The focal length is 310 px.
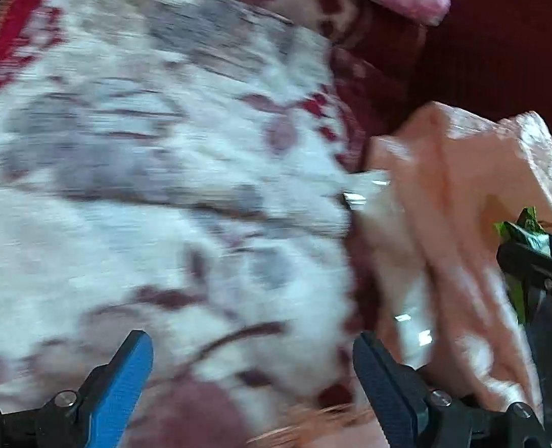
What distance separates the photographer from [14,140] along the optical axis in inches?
5.70

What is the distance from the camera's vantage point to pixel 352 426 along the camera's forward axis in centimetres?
17.1

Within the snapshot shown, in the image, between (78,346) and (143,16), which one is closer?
(78,346)

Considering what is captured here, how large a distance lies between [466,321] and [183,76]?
0.979 ft

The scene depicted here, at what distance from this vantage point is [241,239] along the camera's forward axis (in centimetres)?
19.4

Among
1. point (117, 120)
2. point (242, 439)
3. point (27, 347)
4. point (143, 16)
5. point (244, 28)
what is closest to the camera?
point (27, 347)

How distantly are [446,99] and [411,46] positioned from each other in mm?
88

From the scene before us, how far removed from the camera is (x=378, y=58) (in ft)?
1.163

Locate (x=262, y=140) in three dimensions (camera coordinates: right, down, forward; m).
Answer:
(-0.010, -0.067, 0.240)

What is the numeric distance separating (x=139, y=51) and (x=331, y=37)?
231mm

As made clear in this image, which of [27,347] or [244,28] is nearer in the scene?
[27,347]

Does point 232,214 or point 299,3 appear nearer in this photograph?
point 232,214

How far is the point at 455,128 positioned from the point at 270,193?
182 millimetres

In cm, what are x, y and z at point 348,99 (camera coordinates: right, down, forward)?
(8.6, -14.6, 33.8)

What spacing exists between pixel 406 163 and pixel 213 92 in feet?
0.569

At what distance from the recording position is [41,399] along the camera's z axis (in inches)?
4.25

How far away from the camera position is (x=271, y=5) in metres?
0.298

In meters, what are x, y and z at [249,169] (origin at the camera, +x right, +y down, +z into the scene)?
(-0.018, -0.038, 0.215)

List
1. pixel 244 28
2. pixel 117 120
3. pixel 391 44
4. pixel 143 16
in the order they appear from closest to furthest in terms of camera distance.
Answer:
pixel 117 120 < pixel 143 16 < pixel 244 28 < pixel 391 44

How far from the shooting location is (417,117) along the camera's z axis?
0.304 m

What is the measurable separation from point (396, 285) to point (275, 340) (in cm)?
10.3

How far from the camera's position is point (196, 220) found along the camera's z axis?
0.606 ft

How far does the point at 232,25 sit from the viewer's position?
27.2 cm
